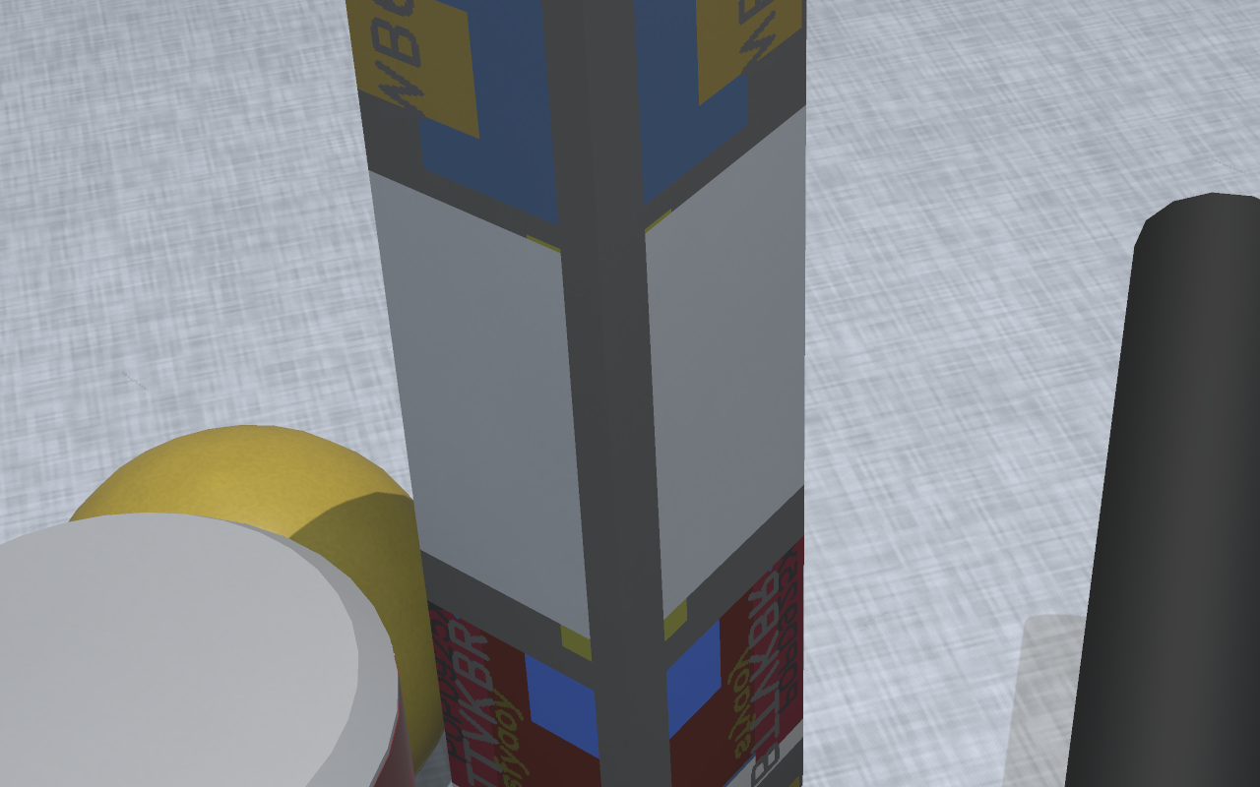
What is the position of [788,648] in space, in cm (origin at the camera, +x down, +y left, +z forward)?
(4.1, -2.5, 38.3)

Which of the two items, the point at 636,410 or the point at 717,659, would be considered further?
the point at 717,659

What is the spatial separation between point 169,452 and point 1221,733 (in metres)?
0.194

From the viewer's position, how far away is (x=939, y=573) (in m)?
0.449

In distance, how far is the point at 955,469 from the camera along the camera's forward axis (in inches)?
18.54

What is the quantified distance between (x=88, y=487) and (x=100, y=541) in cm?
19.8

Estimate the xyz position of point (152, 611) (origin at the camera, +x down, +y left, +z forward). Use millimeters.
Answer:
(25, 55, 276)

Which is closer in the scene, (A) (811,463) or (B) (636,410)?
(B) (636,410)

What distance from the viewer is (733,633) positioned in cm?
36.5

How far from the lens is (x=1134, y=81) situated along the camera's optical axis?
575 mm

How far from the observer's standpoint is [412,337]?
1.078 ft

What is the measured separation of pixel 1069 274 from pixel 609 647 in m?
0.212

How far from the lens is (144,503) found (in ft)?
1.216

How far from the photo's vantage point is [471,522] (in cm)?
34.5

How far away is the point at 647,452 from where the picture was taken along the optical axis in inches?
12.67

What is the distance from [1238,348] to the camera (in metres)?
0.274

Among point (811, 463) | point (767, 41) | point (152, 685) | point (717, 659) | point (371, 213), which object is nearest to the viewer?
point (152, 685)

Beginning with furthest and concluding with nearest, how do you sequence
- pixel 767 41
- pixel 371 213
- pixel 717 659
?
pixel 371 213
pixel 717 659
pixel 767 41

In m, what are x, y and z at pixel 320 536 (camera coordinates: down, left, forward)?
(0.022, 0.048, 0.367)

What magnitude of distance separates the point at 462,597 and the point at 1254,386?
0.435 feet

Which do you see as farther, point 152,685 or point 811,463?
point 811,463

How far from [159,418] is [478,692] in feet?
0.491

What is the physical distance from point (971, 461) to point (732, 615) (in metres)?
0.124
